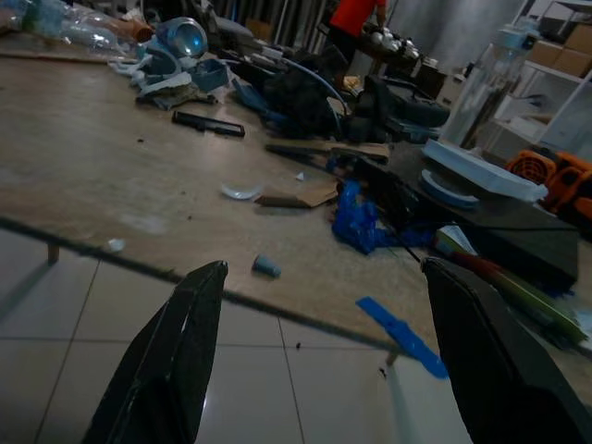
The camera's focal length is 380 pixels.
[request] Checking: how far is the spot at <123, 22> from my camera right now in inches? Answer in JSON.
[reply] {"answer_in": 24.9}
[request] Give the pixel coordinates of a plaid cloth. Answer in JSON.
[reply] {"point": null}
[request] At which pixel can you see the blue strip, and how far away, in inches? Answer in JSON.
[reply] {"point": [402, 335], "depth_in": 10.1}
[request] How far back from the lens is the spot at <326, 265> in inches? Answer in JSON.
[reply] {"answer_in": 11.7}
